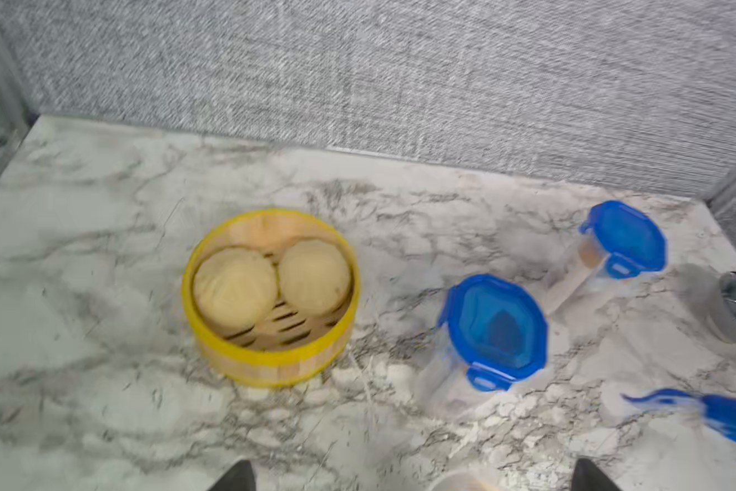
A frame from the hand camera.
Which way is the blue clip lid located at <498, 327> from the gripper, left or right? Right
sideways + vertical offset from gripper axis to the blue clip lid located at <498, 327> Right: 7.3 cm and down: 8.3 cm
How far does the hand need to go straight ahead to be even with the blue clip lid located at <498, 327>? Roughly 17.5 cm
